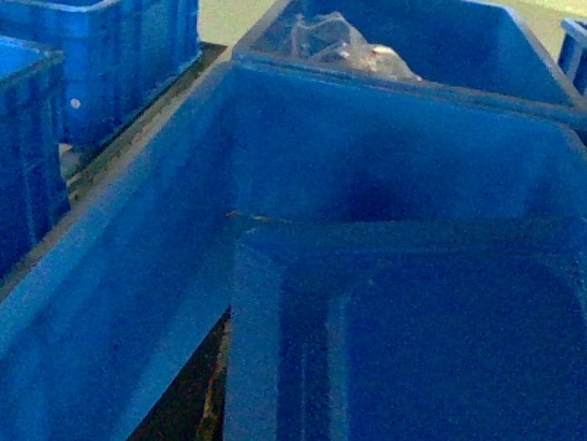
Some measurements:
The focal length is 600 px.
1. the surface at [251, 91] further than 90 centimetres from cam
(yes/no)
No.
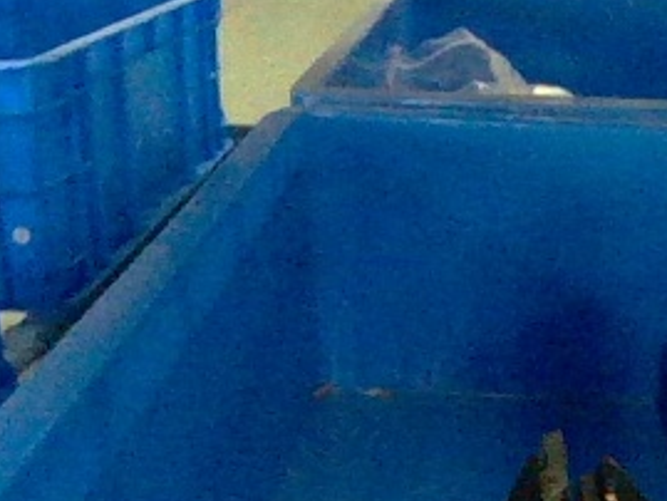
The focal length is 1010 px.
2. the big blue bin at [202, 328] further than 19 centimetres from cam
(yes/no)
Yes.
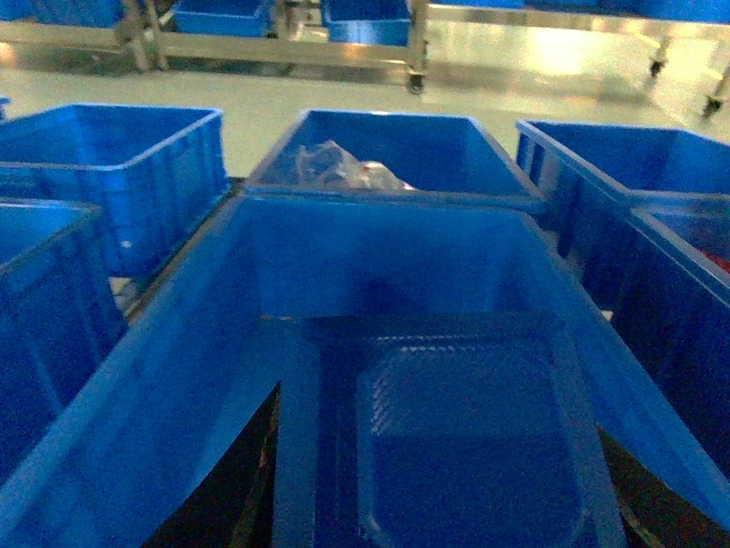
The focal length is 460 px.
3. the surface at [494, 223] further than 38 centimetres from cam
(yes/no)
Yes.
